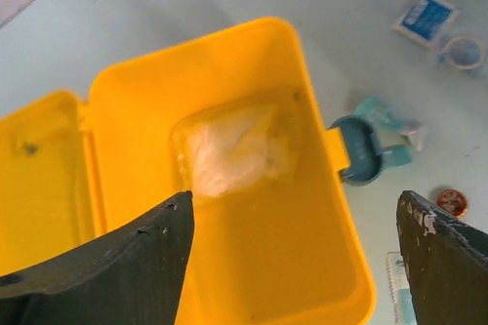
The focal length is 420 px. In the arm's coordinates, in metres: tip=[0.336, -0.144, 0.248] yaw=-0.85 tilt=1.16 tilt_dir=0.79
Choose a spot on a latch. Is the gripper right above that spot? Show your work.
Latch: pixel (336, 149)
Where the gripper would land: (333, 243)
Gap right in the image: about 0.010 m
Gap up in the image: about 0.051 m
Image right, in the arm's axes = (cos(yaw), sin(yaw)) = (cos(-0.85), sin(-0.85)) = (0.660, -0.751)
Image up, in the arm's axes = (-sin(yaw), cos(yaw)) = (0.751, 0.660)
Move = gap right * image right + gap up * image up = 0.010 * (0.660, -0.751) + 0.051 * (0.751, 0.660) = (0.045, 0.026) m
Goal = tip + move = (0.336, -0.144) + (0.045, 0.026) = (0.381, -0.118) m
Length of the move = sqrt(0.045^2 + 0.026^2) = 0.052 m
Lined up (within 0.02 m)? 0.052 >= 0.02, so no
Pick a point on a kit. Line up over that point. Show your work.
Kit: pixel (263, 256)
Where the gripper would land: (333, 243)
Gap right in the image: about -0.063 m
Gap up in the image: about -0.011 m
Image right, in the arm's axes = (cos(yaw), sin(yaw)) = (cos(-0.85), sin(-0.85)) = (0.660, -0.751)
Image up, in the arm's axes = (-sin(yaw), cos(yaw)) = (0.751, 0.660)
Move = gap right * image right + gap up * image up = -0.063 * (0.660, -0.751) + (-0.011) * (0.751, 0.660) = (-0.050, 0.040) m
Goal = tip + move = (0.336, -0.144) + (-0.050, 0.040) = (0.286, -0.104) m
Length of the move = sqrt((-0.050)^2 + 0.040^2) = 0.064 m
Already lined up (within 0.02 m)? 0.064 >= 0.02, so no
